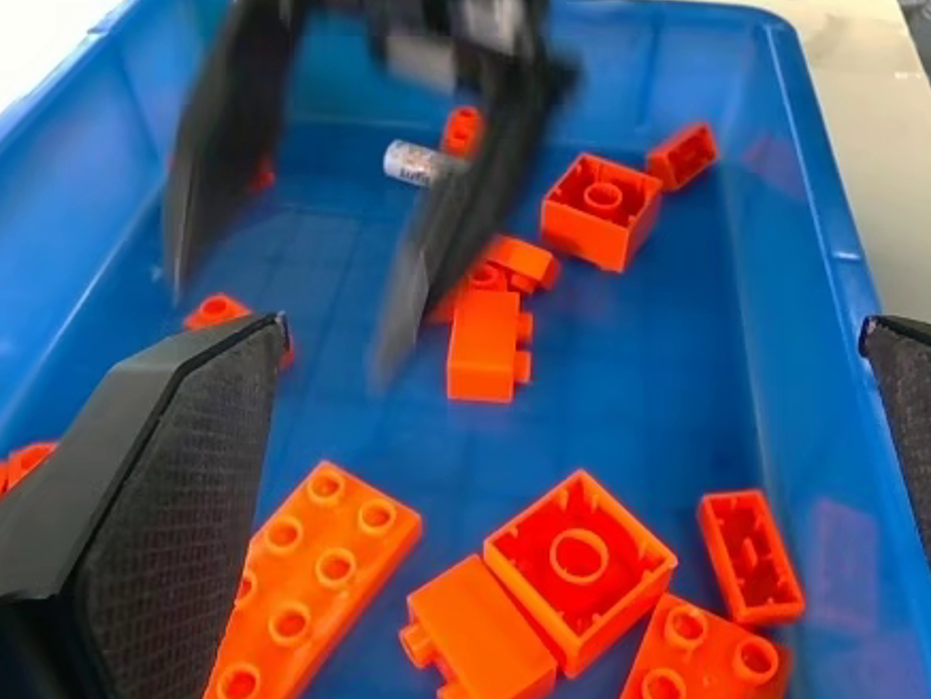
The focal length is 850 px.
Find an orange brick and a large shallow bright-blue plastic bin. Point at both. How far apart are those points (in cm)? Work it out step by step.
Orange brick: pixel (467, 631), depth: about 17.4 cm
Large shallow bright-blue plastic bin: pixel (699, 371), depth: about 24.5 cm
Gap in the image plane: about 8.0 cm
Depth gap = 24.5 - 17.4 = 7.1 cm
Total distance = sqrt(gap in the image plane^2 + depth gap^2) = sqrt(8.0^2 + 7.1^2) = 10.7 cm
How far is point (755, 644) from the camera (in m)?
0.175
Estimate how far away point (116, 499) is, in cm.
6.2
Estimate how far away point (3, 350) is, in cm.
22.5
